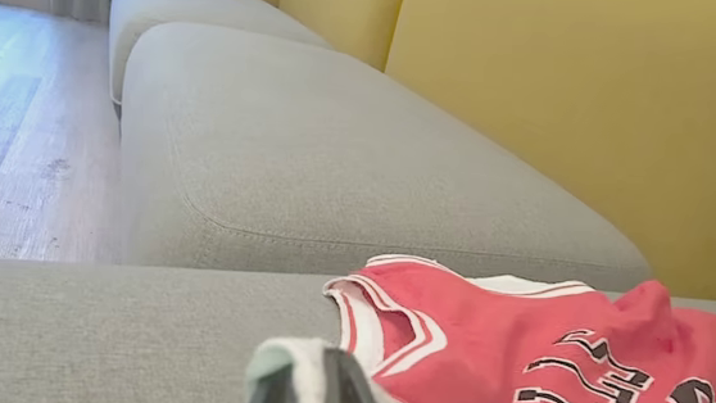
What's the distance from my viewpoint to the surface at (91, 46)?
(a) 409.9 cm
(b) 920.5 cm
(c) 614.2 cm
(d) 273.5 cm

(d)

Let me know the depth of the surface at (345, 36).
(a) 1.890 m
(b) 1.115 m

(a)

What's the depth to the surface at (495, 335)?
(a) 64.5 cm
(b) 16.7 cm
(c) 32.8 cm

(c)

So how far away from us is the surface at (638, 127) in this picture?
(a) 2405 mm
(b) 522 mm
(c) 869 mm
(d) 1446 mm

(c)

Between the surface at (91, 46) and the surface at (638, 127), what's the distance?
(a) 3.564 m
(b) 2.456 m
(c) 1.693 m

(b)

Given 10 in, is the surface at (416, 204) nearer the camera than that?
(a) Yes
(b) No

(b)

